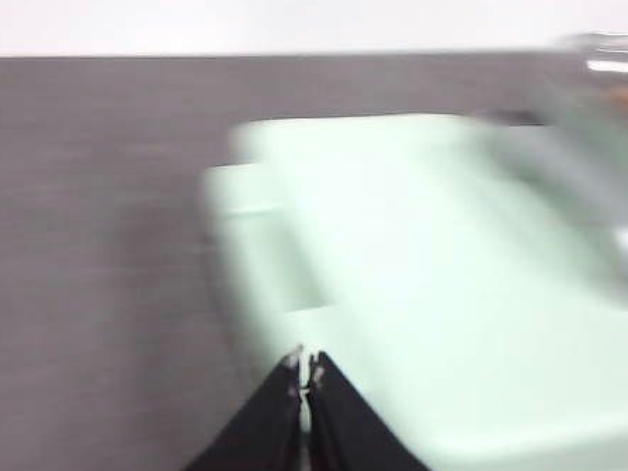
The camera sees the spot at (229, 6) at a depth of 680 millimeters.
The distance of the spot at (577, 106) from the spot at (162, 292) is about 267 millimeters.
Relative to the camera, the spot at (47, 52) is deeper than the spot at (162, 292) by 252 millimeters.
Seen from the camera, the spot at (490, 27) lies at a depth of 803 millimeters.
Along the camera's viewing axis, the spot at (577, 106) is 362 millimeters out.
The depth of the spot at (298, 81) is 664 millimeters.
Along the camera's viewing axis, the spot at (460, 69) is 730 millimeters out.
